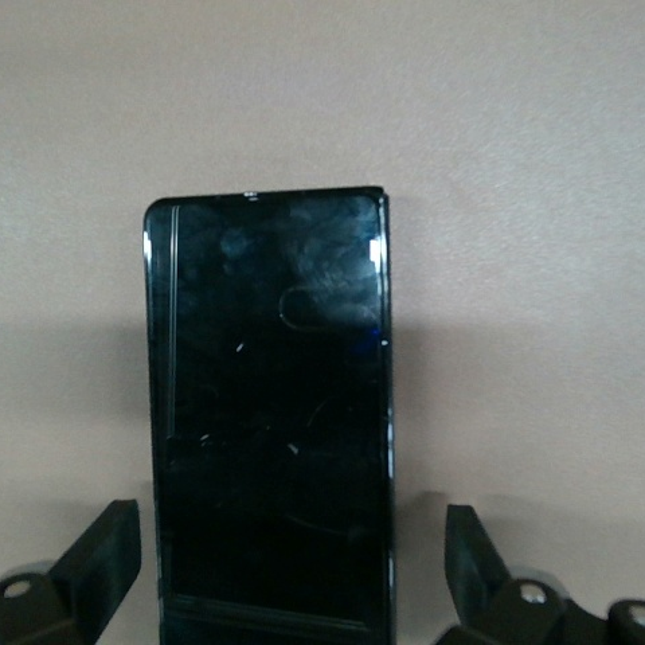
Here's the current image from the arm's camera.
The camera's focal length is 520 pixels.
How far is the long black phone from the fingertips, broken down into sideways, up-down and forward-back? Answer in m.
Left by 0.006 meters, up by 0.037 meters, back by 0.019 meters.
